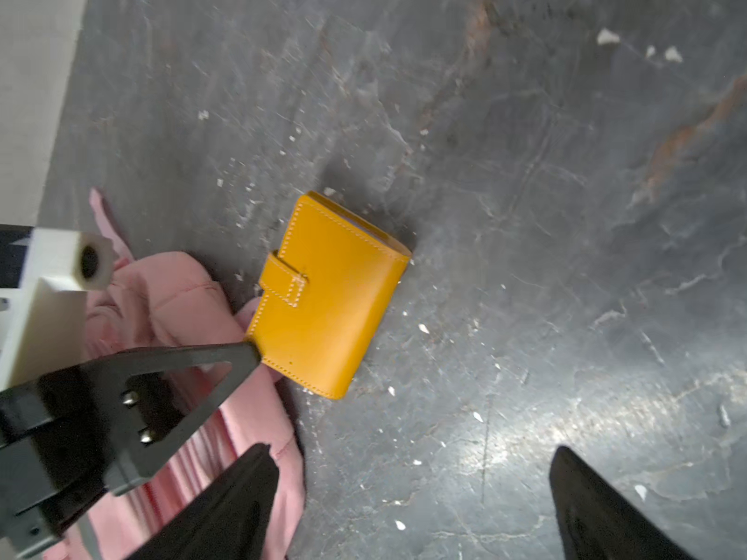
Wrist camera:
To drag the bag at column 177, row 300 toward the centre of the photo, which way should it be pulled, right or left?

right

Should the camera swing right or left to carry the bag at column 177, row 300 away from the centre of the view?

right

